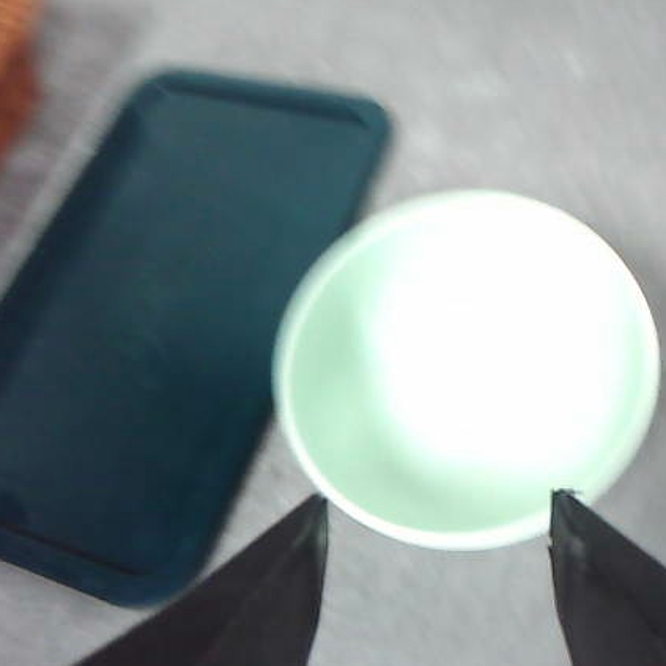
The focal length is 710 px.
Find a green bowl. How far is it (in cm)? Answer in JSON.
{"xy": [469, 355], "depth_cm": 31.5}
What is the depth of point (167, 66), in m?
0.405
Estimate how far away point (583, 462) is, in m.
0.286
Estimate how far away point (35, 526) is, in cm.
30.9
